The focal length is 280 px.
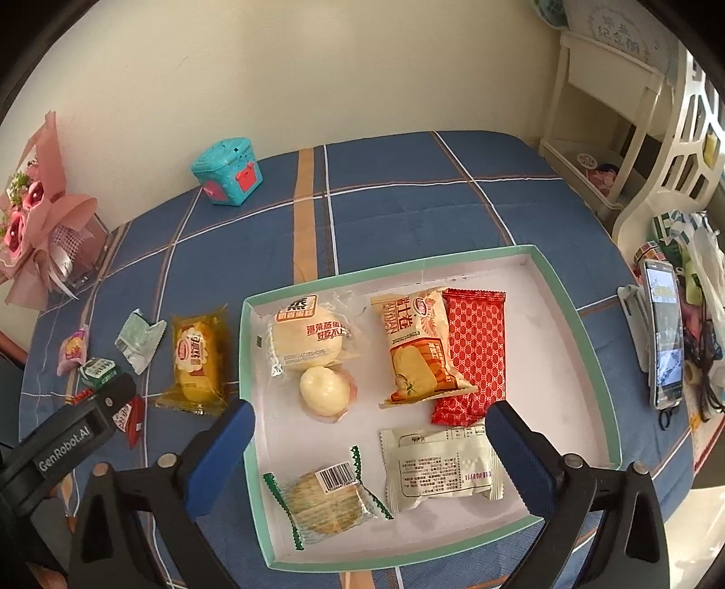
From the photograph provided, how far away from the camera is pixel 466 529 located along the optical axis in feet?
0.522

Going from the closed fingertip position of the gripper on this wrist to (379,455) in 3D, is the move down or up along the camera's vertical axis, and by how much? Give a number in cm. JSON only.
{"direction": "down", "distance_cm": 6.8}

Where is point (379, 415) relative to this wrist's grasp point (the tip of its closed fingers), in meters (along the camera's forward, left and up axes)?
(0.081, -0.009, -0.039)

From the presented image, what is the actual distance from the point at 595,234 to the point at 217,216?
0.555 m

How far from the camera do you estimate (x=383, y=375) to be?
225 mm

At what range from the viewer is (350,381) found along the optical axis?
0.217 metres

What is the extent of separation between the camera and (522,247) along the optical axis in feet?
0.794

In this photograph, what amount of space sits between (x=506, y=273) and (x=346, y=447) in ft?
0.737

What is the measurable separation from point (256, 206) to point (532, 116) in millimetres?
564

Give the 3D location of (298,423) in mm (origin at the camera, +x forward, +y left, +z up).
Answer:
(211, 56, -85)

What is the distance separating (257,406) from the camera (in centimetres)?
21.6

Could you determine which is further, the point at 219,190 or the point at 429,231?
the point at 219,190

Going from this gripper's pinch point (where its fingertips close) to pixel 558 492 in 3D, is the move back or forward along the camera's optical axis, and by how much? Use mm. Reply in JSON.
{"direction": "back", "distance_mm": 78}

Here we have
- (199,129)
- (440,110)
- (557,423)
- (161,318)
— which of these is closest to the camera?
(557,423)

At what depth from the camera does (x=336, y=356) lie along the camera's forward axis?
19.0cm

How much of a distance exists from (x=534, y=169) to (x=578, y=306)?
273 mm

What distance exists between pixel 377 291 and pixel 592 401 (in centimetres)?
23.1

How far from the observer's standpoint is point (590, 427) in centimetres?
17.8

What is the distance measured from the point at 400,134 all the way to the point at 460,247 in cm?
29.2

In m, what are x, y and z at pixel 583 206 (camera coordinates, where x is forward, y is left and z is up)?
(0.312, -0.340, 0.177)

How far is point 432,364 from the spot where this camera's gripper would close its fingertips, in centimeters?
6.6

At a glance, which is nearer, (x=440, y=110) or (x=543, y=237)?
(x=543, y=237)

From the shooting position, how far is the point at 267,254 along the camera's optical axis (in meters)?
0.301

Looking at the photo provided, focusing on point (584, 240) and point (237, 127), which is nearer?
point (584, 240)

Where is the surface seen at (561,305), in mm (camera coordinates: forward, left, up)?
(220, -186, 13)

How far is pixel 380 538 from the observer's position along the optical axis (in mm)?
163

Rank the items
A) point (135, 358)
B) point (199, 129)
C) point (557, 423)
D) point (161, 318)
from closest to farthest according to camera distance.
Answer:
point (557, 423) < point (135, 358) < point (161, 318) < point (199, 129)
